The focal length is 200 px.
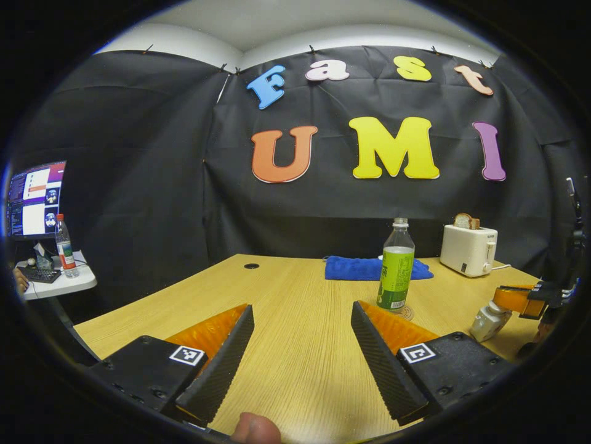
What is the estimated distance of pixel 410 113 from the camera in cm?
56.2

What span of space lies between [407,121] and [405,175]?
265 mm

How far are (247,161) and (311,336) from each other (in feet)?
2.472

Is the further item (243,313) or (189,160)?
(189,160)

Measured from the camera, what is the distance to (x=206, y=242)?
794 millimetres

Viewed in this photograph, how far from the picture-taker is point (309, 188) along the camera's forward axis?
69.5 cm

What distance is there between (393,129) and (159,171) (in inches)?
36.65

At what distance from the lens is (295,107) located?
2.398ft

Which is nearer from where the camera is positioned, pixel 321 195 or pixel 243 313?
pixel 243 313

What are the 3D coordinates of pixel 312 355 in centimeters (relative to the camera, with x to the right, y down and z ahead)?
(2.2, 20.9, 20.9)

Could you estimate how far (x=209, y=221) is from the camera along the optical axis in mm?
798

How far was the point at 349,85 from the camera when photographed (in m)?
0.628

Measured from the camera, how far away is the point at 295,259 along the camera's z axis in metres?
0.700

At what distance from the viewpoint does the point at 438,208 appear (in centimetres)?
56.2

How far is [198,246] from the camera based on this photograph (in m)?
0.764

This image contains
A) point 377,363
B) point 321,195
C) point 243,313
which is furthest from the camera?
point 321,195

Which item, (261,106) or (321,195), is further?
(261,106)

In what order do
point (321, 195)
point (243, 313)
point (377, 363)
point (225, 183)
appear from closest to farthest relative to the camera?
point (377, 363), point (243, 313), point (321, 195), point (225, 183)

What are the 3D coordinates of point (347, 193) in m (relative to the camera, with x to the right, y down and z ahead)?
(0.180, -0.111, 0.652)

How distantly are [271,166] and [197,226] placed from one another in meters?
0.423

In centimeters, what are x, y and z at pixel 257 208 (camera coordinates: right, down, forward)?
(-14.8, -5.9, 74.7)

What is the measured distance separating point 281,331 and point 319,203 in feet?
1.659

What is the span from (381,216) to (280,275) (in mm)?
400
